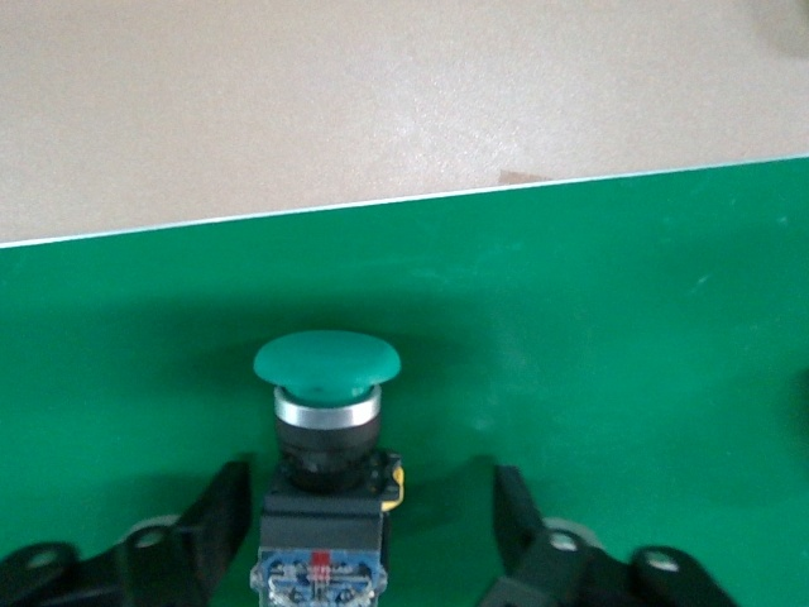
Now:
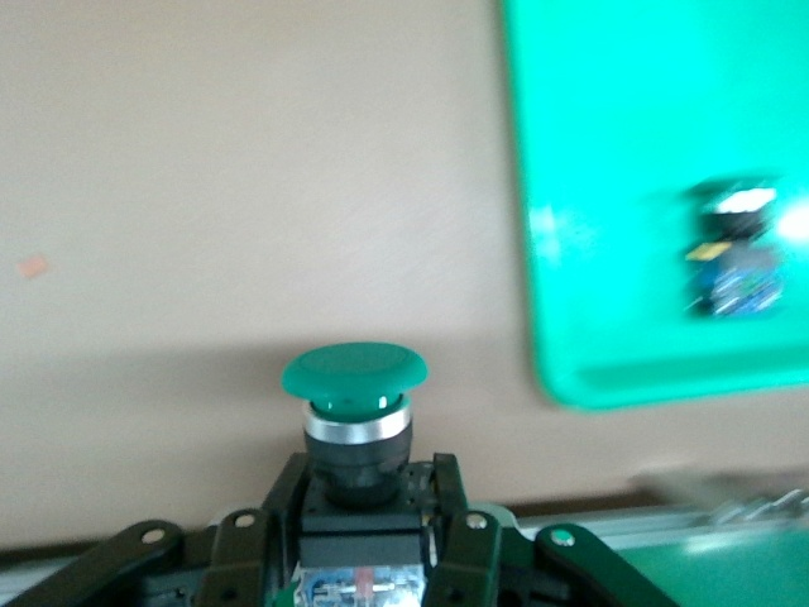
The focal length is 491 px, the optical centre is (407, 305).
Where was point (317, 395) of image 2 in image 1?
moved
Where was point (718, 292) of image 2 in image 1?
out of view
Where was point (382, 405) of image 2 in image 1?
moved
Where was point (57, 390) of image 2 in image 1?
[205, 37]
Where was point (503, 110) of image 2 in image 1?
out of view
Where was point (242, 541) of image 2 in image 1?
on the gripper
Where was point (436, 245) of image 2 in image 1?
out of view
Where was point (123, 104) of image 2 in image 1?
out of view
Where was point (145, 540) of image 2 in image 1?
on the gripper
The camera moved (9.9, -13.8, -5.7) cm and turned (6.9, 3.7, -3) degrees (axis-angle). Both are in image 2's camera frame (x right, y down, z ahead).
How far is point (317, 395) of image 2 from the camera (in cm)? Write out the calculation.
Same point in image 1: it moved, so can't triangulate
Estimated depth ≈ 12.5 cm
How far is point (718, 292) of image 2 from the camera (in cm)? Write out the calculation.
Same point in image 1: out of view, so can't triangulate
Estimated depth ≈ 29.2 cm
